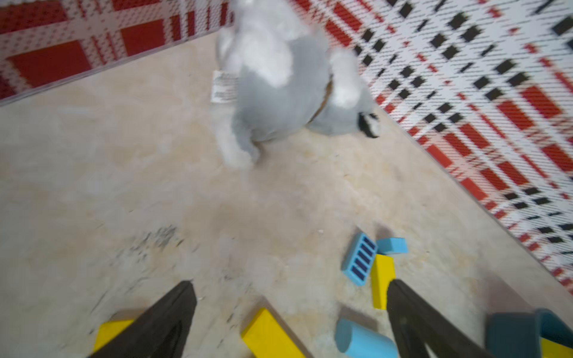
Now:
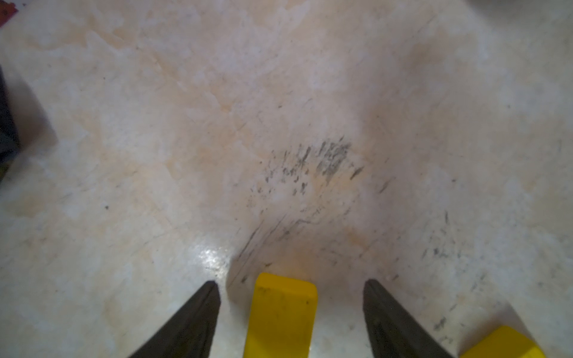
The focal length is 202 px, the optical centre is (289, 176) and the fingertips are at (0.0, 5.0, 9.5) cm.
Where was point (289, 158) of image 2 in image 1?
[136, 241]
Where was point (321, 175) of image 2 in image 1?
[157, 247]
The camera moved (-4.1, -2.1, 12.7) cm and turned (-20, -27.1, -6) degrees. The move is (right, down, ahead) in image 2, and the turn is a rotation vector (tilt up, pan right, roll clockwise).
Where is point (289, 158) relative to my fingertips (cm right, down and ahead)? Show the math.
In image 1: (136, 241)
Lens distortion: small
Corrected for the turn = (136, 241) rotated by (20, 27.1, 6) degrees = (255, 154)
Parallax in x = 255 − 289 = -34 px
Pixels from centre = 255 − 289 = -34 px
Depth = (focal length × move right − pixels from centre × move ahead) / parallax = (202 × (-4.1) − (-34) × 12.7) / (-34) = (-828.2 − (-431.8)) / (-34) = -396.4 / (-34) = 11.7 cm
Right of the camera = (x − centre x) × depth / focal length = (289 − 289) × 11.7 / 202 = 0.0 cm
Down from the camera = (y − centre y) × depth / focal length = (158 − 176) × 11.7 / 202 = -1.0 cm
Offset = (right, down, depth) − fingertips = (0.0, -1.0, 11.7) − (0.0, 5.0, 9.5) = (0.0, -6.0, 2.2) cm
Would the fingertips close on that exact spot? no
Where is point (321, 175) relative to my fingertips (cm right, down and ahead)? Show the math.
In image 1: (157, 247)
Lens distortion: small
Corrected for the turn = (157, 247) rotated by (20, 27.1, 6) degrees = (269, 161)
Parallax in x = 269 − 321 = -52 px
Pixels from centre = 269 − 289 = -20 px
Depth = (focal length × move right − pixels from centre × move ahead) / parallax = (202 × (-4.1) − (-20) × 12.7) / (-52) = (-828.2 − (-254)) / (-52) = -574.2 / (-52) = 11.0 cm
Right of the camera = (x − centre x) × depth / focal length = (321 − 289) × 11.0 / 202 = 1.7 cm
Down from the camera = (y − centre y) × depth / focal length = (175 − 176) × 11.0 / 202 = -0.1 cm
Offset = (right, down, depth) − fingertips = (1.7, -0.1, 11.0) − (0.0, 5.0, 9.5) = (1.7, -5.1, 1.5) cm
Would the fingertips close on that exact spot? no
